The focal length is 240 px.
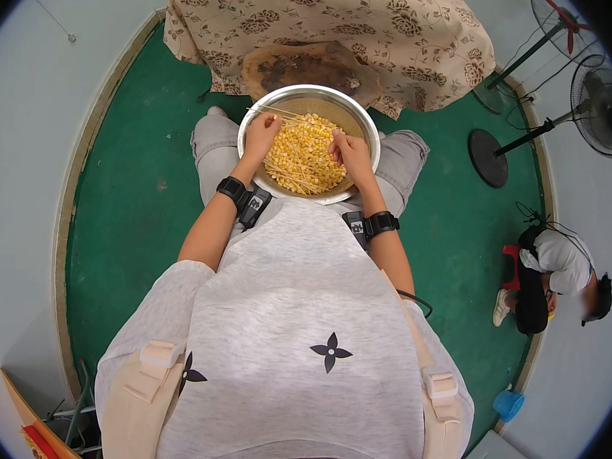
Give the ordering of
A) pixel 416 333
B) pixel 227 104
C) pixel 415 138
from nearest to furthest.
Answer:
pixel 416 333 < pixel 415 138 < pixel 227 104

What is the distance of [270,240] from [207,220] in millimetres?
110

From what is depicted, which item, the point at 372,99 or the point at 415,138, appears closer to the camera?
the point at 415,138

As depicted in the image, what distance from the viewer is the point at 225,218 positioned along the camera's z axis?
369 mm

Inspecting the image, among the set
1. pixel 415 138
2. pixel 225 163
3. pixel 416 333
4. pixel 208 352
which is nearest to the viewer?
pixel 208 352

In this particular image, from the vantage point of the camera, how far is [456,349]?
1078 mm

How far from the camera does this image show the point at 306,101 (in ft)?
1.740

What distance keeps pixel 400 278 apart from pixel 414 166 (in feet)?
1.016

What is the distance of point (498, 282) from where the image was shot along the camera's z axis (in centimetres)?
111.8

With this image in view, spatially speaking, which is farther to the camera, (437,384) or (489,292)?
(489,292)

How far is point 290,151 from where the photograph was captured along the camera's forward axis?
1.780 feet

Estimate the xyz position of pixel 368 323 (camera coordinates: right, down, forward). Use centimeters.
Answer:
(6.0, 8.7, 20.2)

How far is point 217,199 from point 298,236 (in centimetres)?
15.0

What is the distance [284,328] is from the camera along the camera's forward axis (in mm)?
195

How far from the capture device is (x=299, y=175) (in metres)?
0.527

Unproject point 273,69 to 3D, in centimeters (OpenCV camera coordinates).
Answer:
(-10.9, -56.9, 68.9)

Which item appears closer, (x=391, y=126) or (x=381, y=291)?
(x=381, y=291)

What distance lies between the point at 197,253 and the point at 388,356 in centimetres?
28.7

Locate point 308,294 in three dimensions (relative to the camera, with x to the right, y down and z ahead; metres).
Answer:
(0.003, 0.064, 0.229)

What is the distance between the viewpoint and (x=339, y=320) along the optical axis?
0.211 metres

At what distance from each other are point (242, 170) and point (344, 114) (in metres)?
0.290

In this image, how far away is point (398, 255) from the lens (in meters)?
0.373

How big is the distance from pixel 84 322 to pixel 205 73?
1.710 metres
